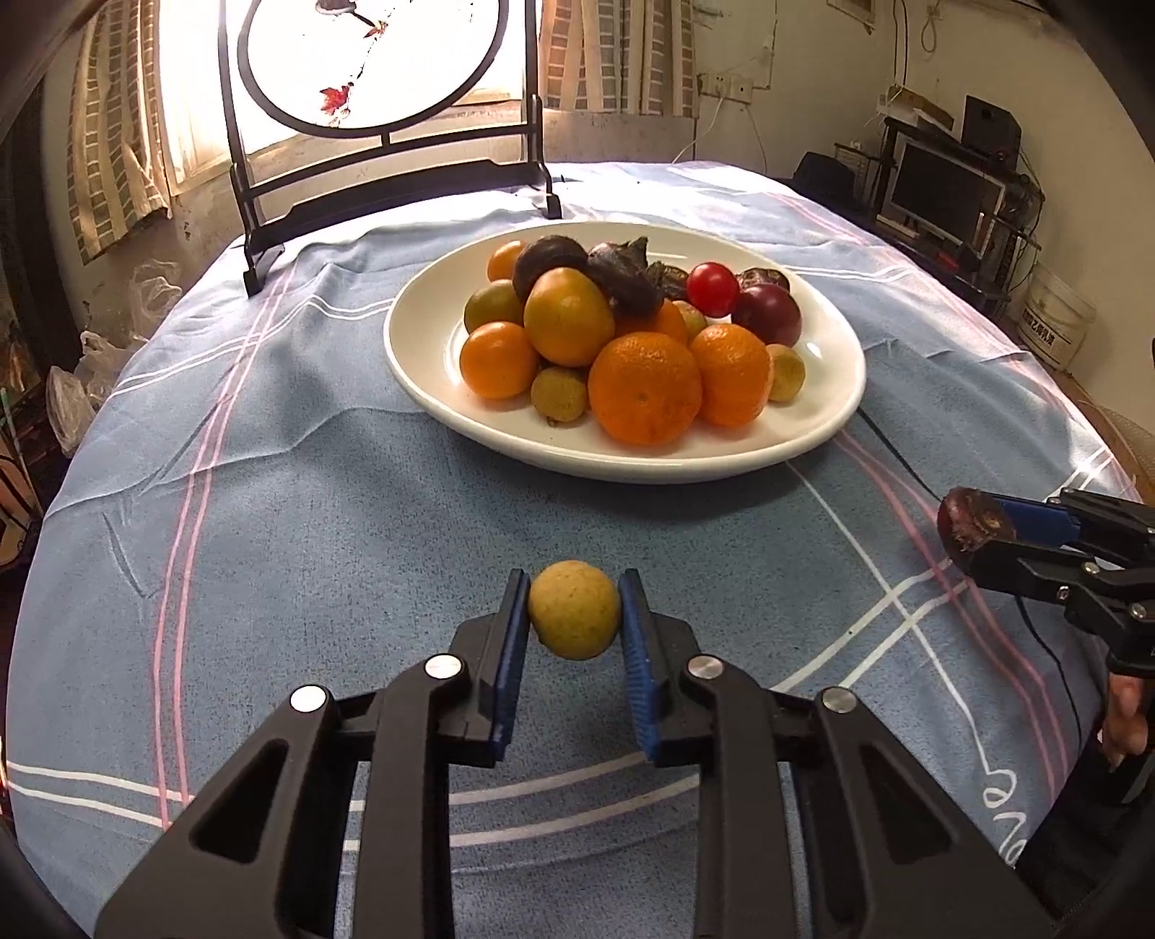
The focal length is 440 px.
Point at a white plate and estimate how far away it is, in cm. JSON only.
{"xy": [448, 376], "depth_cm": 20.7}
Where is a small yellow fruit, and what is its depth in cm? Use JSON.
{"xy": [574, 611], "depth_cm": 10.5}
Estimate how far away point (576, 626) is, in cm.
10.5
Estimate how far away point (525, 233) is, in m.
0.287
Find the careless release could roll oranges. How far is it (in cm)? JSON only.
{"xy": [644, 387], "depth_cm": 15.7}
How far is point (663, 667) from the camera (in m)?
0.080
